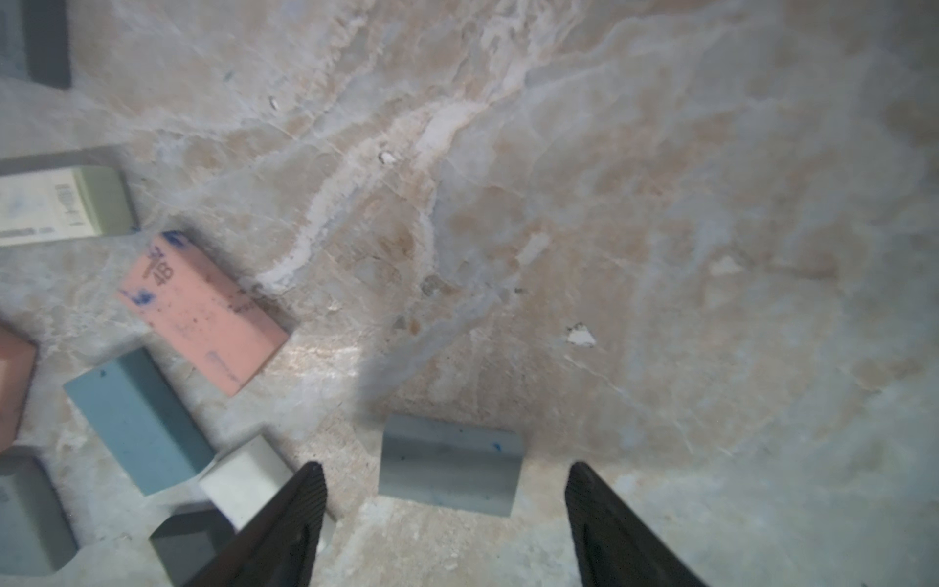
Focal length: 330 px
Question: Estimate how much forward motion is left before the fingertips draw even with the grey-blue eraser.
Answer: ~0.8 centimetres

